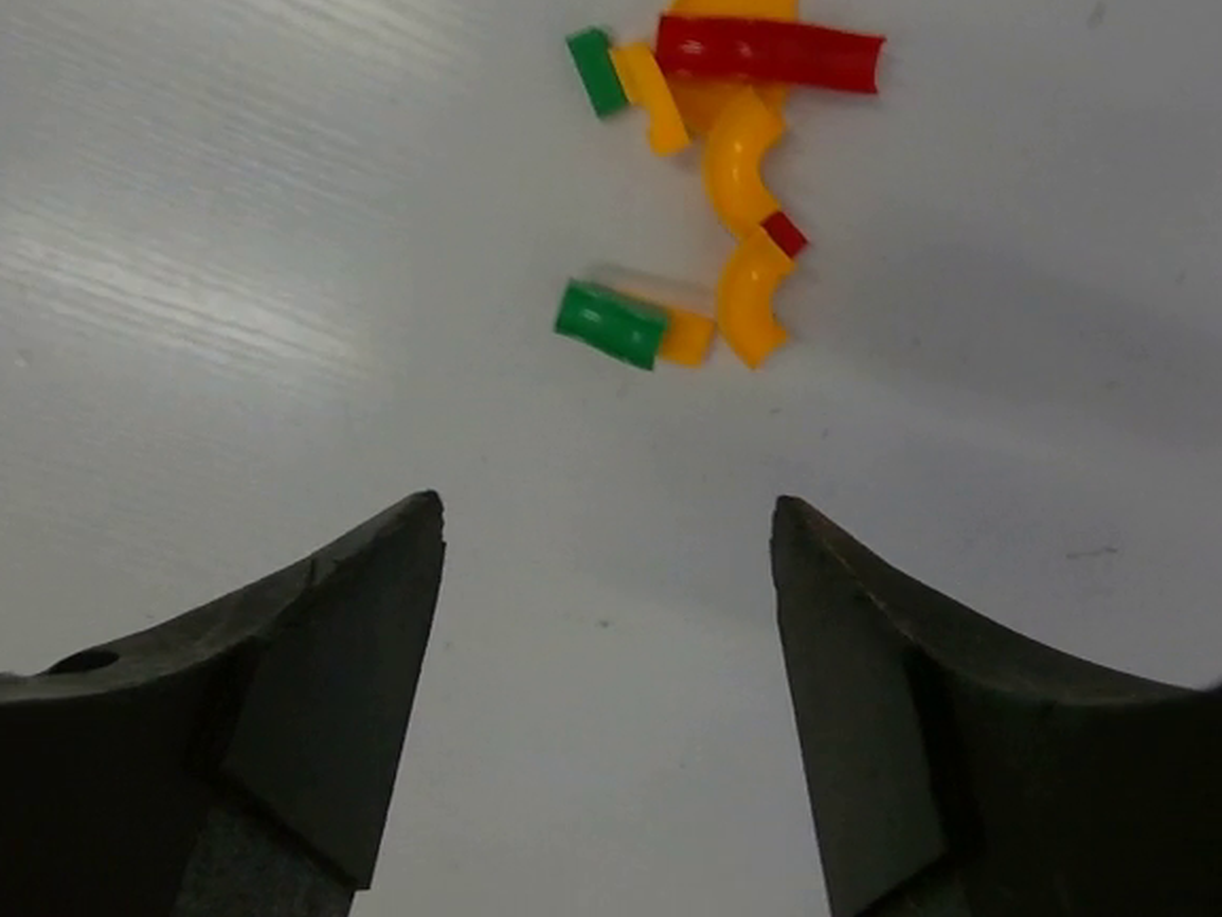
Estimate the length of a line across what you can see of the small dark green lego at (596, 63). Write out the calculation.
Actual span ≈ 2.4 cm
Edges: (583, 29), (615, 110)
Span in the image = √((615 − 583)² + (110 − 29)²) = 87 px
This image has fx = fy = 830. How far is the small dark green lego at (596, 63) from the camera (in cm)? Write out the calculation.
Distance from the camera = focal length × actual span / span in the image = 830 × 2.4 / 87 = 22.9 cm
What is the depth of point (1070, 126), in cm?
25.4
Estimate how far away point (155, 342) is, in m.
0.263
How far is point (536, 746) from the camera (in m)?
0.319
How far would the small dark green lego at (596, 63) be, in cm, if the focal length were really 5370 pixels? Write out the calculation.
Distance from the camera = focal length × actual span / span in the image = 5370 × 2.4 / 87 = 148.1 cm
